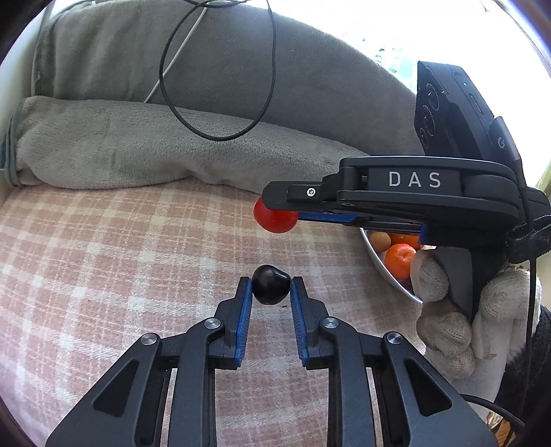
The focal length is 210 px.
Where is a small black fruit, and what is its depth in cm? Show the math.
Pixel: (270, 284)
Edge pixels: (261, 303), (278, 268)
Apparent size = √((278 − 261)² + (303 − 268)²) = 39 px
Actual size ≈ 2.4 cm
Depth = focal length × actual size / apparent size = 210 × 2.4 / 39 = 12.9 cm
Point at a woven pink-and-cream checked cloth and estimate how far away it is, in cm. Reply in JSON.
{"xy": [137, 261], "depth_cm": 13.4}
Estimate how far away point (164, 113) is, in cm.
16.1
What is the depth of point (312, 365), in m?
0.066
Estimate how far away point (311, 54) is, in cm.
15.9
